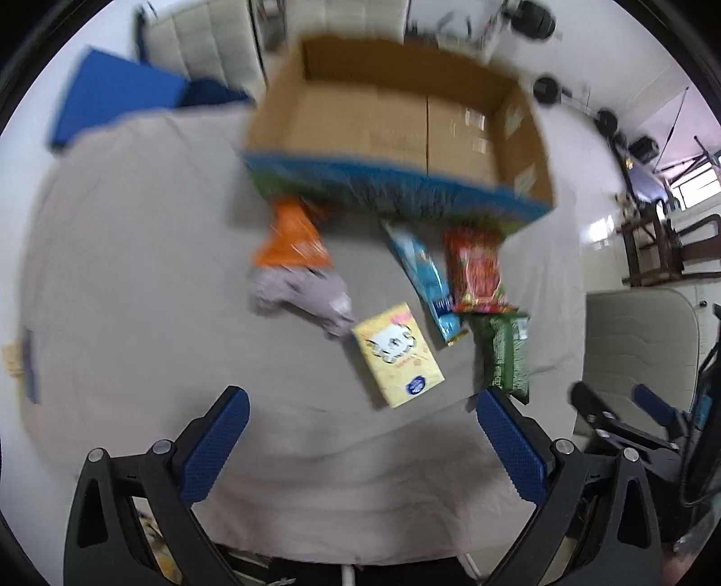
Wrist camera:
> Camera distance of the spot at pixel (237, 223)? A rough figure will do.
Roughly 11 in
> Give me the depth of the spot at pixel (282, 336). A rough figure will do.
Roughly 11 in
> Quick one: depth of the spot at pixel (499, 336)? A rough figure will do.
Roughly 11 in
